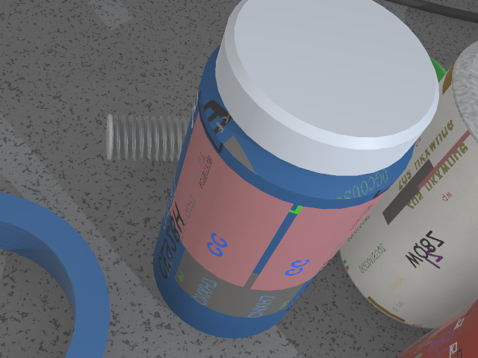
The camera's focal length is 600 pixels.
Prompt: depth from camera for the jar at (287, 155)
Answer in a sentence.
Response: The range from the camera to the jar at (287, 155) is 0.143 m.

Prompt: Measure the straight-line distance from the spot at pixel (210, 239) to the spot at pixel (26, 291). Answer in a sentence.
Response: The direct distance between the spot at pixel (210, 239) and the spot at pixel (26, 291) works out to 0.092 m.

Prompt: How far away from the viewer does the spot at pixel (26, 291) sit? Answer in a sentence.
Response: The distance from the camera to the spot at pixel (26, 291) is 0.232 m.

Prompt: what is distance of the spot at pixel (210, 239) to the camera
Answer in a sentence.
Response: The camera's distance to the spot at pixel (210, 239) comes out to 0.183 m.

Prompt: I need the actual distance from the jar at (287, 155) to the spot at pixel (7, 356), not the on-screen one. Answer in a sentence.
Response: The Euclidean distance from the jar at (287, 155) to the spot at pixel (7, 356) measures 0.140 m.

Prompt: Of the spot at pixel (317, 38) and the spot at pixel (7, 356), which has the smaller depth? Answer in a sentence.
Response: For the spot at pixel (317, 38) versus the spot at pixel (7, 356), closer to the camera is the spot at pixel (317, 38).

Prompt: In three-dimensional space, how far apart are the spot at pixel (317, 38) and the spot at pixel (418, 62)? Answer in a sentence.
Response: As the crow flies, the spot at pixel (317, 38) to the spot at pixel (418, 62) is 0.028 m.

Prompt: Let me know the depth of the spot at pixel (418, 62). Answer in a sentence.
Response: The camera is separated from the spot at pixel (418, 62) by 0.157 m.

